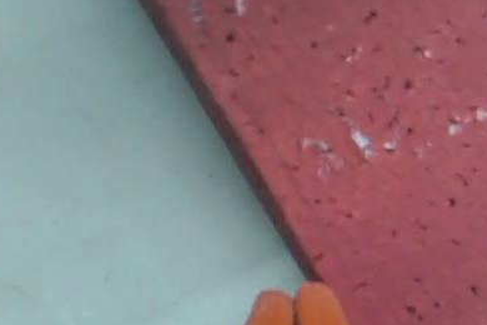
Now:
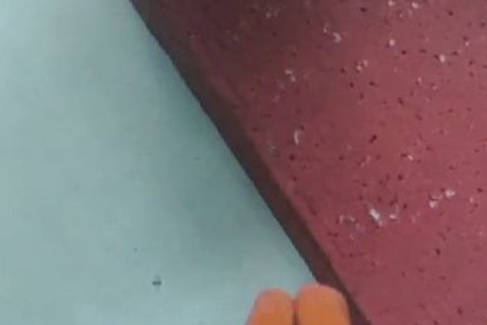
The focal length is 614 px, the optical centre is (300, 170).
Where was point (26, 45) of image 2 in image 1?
out of view
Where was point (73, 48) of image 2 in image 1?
out of view
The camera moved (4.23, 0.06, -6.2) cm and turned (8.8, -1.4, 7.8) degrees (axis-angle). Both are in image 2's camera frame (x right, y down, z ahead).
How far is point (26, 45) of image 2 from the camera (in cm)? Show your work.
Match in image 1: out of view, so can't triangulate
Depth ~ 22.0 cm
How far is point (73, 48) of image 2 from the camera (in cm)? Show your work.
Match in image 1: out of view, so can't triangulate
Depth ~ 22.3 cm
